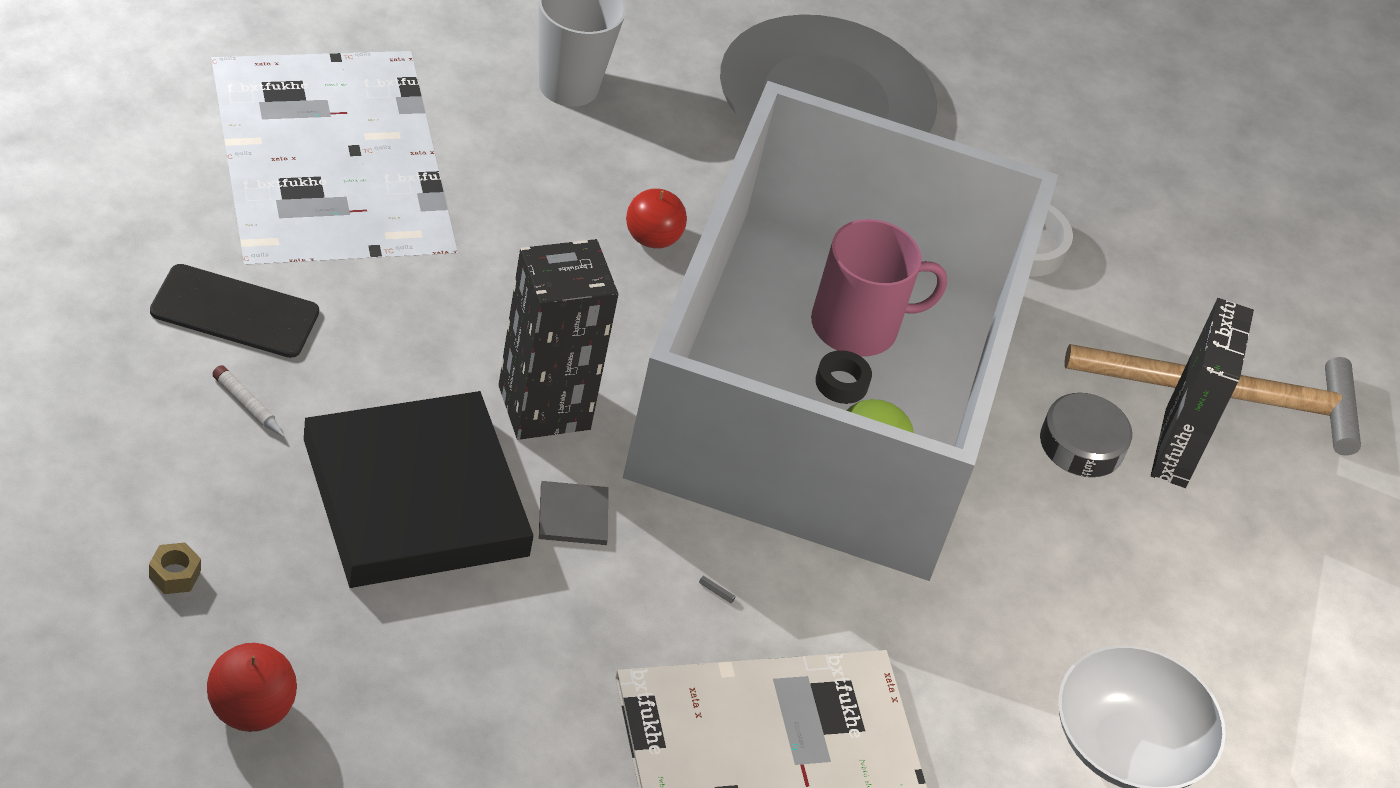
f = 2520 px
Estimate the camera's range to the tile at pixel [573, 513]. Measure in cm. Number only.
Answer: 230
How far from the camera would you say pixel [60, 727] is? Measure in cm. Number only.
Answer: 207
Could you estimate how far the box at pixel [557, 338] is from the camera? Measure in cm. Number only.
Answer: 225
Length of the straight line joining the box at pixel [557, 338] and pixel [1272, 341]? Measure in cm. Number only.
Answer: 80
Compute the depth of pixel [1272, 341] in camera coordinates. Measure in cm. Number only.
Answer: 260
Estimate the distance from the camera to pixel [719, 337]. Measure in cm. Number only.
Answer: 247
